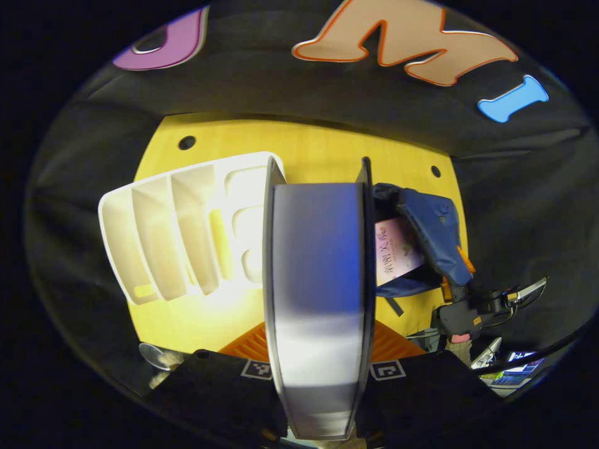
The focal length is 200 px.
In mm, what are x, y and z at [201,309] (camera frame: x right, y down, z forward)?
(-252, 237, 418)

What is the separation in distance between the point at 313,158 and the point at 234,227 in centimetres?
34.6

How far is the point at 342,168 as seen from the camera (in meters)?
0.54

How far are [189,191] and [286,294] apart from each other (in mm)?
362

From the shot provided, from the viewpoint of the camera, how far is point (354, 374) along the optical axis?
65 millimetres

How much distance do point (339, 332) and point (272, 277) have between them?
3.8 centimetres

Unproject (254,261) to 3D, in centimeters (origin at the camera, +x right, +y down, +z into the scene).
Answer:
(-7.3, 6.7, 31.2)

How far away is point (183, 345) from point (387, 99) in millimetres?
862

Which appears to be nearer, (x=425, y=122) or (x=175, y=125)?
(x=425, y=122)

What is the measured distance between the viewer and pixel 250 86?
31.9 centimetres

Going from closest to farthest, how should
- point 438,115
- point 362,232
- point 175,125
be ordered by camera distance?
point 362,232 < point 438,115 < point 175,125

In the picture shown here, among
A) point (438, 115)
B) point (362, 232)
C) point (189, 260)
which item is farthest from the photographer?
point (438, 115)

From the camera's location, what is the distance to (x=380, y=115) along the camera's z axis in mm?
414

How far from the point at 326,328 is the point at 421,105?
1.732 ft

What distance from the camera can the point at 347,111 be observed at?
1.383 ft

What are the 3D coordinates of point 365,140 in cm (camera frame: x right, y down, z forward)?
(21.0, -31.8, 57.6)

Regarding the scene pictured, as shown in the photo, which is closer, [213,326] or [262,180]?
[262,180]

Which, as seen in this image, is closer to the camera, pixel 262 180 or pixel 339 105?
pixel 262 180

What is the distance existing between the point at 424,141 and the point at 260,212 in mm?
624

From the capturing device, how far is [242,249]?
0.31m

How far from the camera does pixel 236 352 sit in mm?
86

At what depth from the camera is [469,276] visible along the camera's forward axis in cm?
22.8

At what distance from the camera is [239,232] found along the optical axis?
1.007 feet
